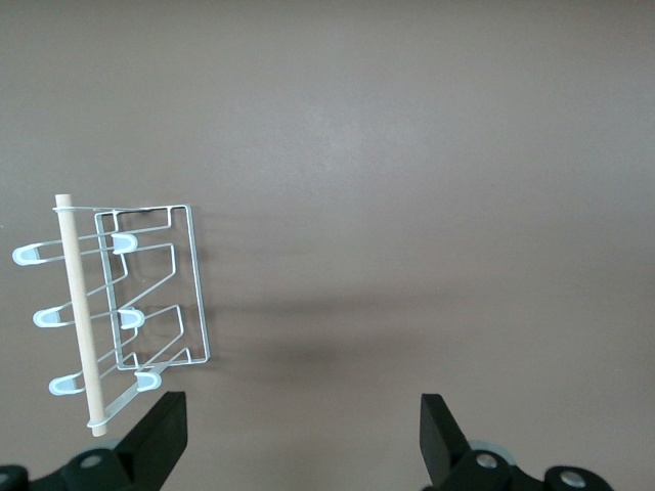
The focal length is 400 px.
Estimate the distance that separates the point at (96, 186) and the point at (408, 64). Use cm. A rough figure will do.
46 centimetres

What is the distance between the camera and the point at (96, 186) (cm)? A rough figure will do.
55 centimetres

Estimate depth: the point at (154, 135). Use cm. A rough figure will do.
54 centimetres

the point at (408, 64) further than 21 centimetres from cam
yes

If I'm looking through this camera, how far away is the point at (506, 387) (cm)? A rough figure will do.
58 centimetres

